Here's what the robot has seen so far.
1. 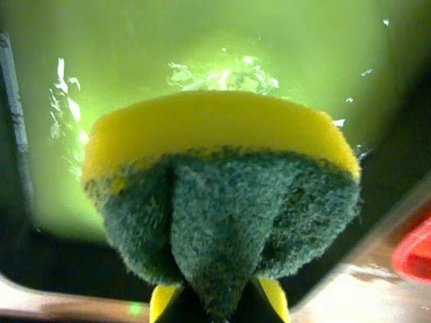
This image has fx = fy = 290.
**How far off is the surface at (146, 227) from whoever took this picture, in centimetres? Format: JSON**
{"result_cm": 6.2}

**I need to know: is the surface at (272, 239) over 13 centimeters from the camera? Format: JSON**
{"result": false}

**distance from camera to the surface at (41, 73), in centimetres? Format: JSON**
{"result_cm": 12.9}

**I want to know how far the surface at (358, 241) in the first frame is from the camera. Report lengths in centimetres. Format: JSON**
{"result_cm": 14.6}

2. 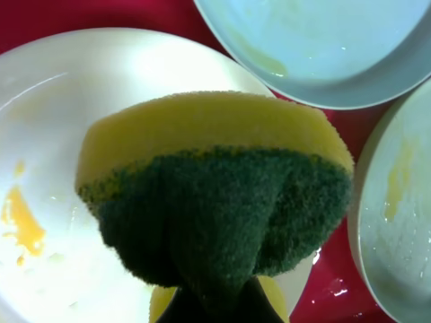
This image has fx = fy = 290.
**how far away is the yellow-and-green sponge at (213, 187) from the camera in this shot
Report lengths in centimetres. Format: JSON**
{"result_cm": 5.5}

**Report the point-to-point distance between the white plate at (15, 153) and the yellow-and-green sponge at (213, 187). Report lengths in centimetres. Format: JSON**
{"result_cm": 11.9}

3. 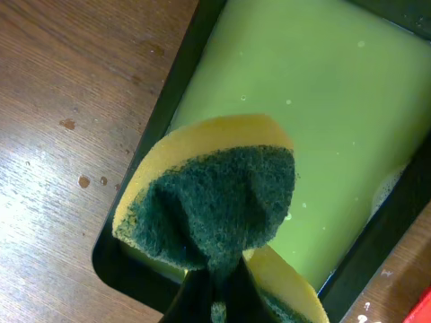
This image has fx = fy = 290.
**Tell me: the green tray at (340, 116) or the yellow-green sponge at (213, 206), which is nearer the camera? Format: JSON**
{"result": "yellow-green sponge"}

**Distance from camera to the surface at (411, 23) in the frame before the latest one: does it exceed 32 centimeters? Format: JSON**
{"result": false}

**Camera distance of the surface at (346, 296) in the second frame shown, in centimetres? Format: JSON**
{"result_cm": 19.6}

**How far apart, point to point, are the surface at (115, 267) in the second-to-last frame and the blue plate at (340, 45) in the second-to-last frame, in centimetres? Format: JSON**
{"result_cm": 17.7}

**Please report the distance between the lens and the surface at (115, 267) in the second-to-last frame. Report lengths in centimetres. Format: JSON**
{"result_cm": 15.3}

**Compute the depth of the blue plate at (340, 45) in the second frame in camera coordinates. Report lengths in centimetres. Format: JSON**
{"result_cm": 16.8}

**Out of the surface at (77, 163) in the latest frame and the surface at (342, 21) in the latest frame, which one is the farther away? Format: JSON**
{"result": "surface at (77, 163) in the latest frame"}

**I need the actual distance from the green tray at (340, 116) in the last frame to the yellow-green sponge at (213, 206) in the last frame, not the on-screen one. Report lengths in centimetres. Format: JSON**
{"result_cm": 17.2}

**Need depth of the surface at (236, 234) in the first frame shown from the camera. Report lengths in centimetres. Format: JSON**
{"result_cm": 6.1}

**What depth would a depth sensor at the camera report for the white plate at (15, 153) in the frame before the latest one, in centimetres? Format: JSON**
{"result_cm": 13.3}

